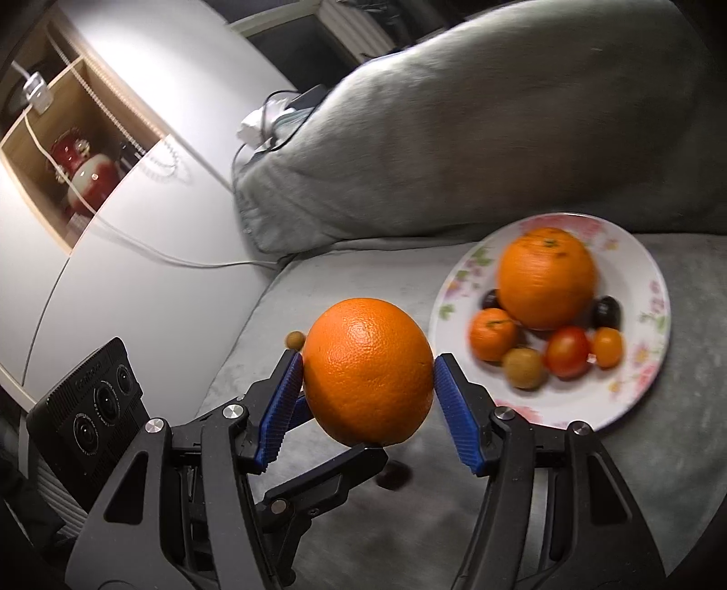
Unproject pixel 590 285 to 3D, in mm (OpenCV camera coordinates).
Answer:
(142, -1, 135)

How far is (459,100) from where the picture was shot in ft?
0.518

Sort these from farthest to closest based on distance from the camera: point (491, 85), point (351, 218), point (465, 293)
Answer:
point (351, 218), point (465, 293), point (491, 85)

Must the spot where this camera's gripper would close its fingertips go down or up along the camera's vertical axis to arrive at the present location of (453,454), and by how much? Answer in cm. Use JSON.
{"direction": "down", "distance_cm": 8.0}

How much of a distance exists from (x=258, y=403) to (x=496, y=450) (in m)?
0.073

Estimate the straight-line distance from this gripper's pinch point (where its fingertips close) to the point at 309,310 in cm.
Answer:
28.6

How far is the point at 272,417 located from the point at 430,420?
0.153 meters

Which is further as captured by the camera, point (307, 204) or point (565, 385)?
point (307, 204)

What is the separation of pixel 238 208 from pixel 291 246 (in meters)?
0.157

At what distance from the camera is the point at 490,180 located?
20.2 cm

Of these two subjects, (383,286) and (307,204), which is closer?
(383,286)

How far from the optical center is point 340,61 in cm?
75.7

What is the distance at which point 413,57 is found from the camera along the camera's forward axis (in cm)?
15.6

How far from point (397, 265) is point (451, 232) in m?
0.078

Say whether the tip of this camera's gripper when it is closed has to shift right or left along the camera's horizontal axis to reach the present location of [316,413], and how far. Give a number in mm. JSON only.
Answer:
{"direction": "left", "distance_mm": 22}

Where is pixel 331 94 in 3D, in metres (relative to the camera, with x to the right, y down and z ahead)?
(-0.035, -0.200, 0.240)

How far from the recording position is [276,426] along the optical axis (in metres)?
0.078

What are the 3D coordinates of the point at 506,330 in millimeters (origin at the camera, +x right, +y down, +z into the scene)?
(93, 29, 166)

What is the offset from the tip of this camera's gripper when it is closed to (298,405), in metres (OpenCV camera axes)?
(-0.040, 0.032, 0.019)

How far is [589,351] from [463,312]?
10.6cm

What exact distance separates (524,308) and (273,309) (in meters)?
0.423

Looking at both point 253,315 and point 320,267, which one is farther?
point 253,315

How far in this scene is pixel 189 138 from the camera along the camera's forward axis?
1.378 ft

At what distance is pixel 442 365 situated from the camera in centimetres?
10.8

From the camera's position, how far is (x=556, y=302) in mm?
139

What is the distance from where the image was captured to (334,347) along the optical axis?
0.369 feet

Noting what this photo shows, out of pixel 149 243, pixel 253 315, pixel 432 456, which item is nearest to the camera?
pixel 432 456
